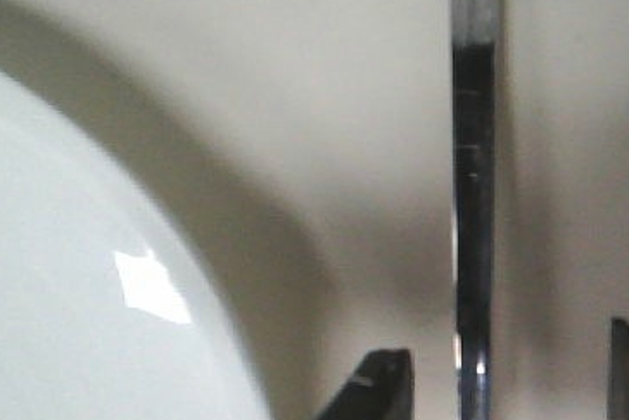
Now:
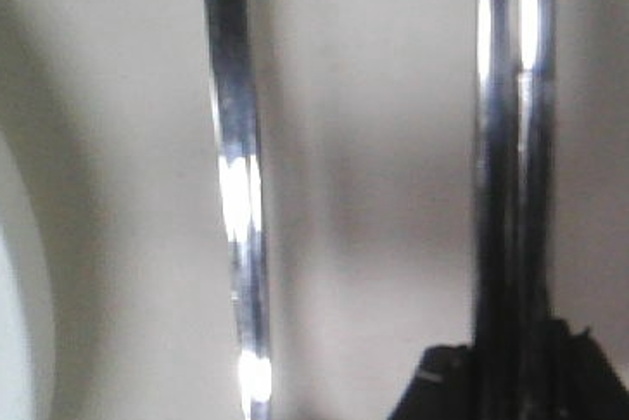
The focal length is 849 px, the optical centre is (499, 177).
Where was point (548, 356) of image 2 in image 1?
on the gripper
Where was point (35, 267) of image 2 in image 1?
out of view
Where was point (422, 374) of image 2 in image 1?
on the gripper
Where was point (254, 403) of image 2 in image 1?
out of view
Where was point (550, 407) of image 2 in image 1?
on the gripper
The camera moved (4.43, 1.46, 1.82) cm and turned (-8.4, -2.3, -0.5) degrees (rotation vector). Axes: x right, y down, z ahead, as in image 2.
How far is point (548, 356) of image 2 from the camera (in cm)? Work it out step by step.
In image 1: it moves with the camera, so can't triangulate
Depth ≈ 11.1 cm
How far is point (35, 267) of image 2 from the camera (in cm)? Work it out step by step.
In image 1: out of view, so can't triangulate
Depth ≈ 14.9 cm
